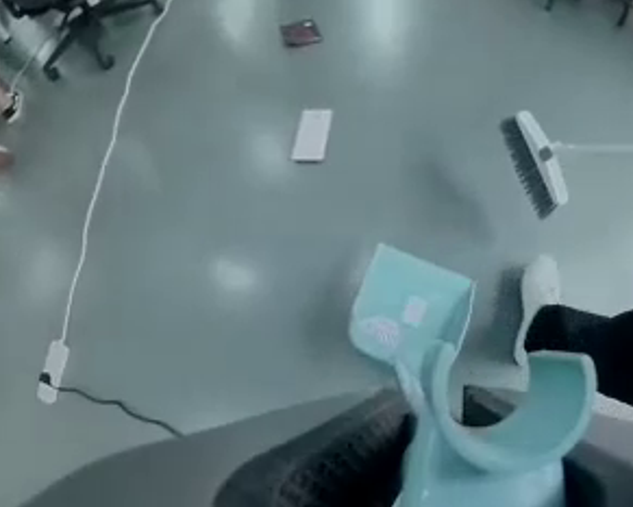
(1) What distance separates the spot at 420,292 from the camera? [m] Return JSON.
Solution: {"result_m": 0.712}
(2) Find the distance between the spot at 605,301 and the camera. [m] Return JSON.
Solution: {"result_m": 0.677}
(3) is the spot at 262,46 nearer to camera compared to the spot at 566,177
Return JSON.
Solution: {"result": false}
(4) depth of the spot at 181,246
[m] Return JSON.
Solution: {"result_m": 1.019}
(5) Find the distance between the spot at 299,257 and the camera. [m] Return JSON.
Solution: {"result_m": 0.924}
(6) how far is it the spot at 299,257 to the spot at 181,246
[m] Return JSON.
Solution: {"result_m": 0.368}
(7) Report the depth value at the spot at 588,214. [m] Return JSON.
Solution: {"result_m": 0.765}
